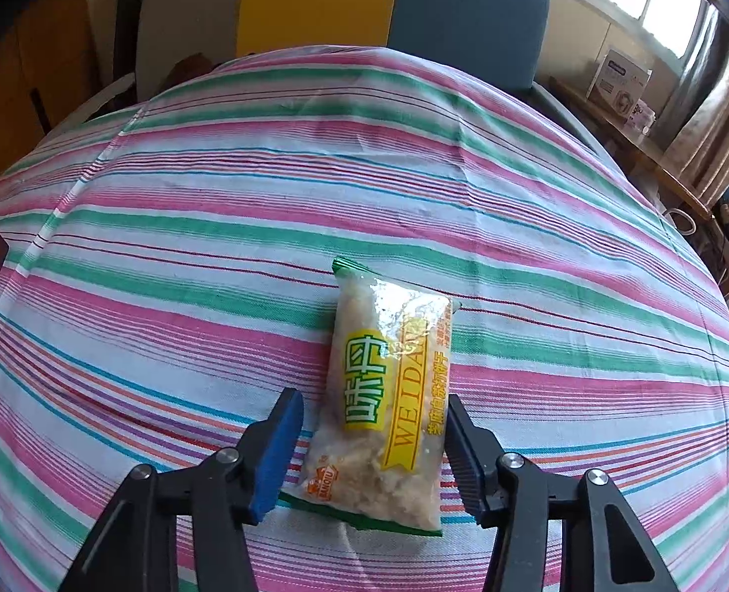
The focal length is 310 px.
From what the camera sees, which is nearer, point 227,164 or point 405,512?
point 405,512

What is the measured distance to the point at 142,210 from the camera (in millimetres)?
161

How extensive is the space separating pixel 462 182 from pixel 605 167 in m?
0.232

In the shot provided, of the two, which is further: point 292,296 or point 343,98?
point 343,98

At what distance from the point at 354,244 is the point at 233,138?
0.483ft

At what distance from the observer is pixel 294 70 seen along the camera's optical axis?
0.217m

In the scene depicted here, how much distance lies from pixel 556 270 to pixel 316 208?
0.154 m

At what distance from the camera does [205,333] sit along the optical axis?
124 mm

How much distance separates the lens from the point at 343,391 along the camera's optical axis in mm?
104

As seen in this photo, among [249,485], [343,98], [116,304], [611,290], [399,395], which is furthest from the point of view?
[343,98]

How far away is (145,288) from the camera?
0.432ft

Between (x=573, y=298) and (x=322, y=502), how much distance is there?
0.175 metres

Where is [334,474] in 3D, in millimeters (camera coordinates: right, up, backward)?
(-10, -61, -92)

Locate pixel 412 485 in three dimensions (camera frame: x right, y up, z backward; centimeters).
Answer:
(1.6, -6.4, -8.8)

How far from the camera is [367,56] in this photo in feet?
0.706

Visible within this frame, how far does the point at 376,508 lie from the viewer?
85mm

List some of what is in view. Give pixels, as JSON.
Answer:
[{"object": "blue-backed chair", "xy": [466, 9]}, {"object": "bright window", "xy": [646, 0]}, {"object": "wooden sideboard", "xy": [636, 154]}]

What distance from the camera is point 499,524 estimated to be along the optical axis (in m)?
0.059
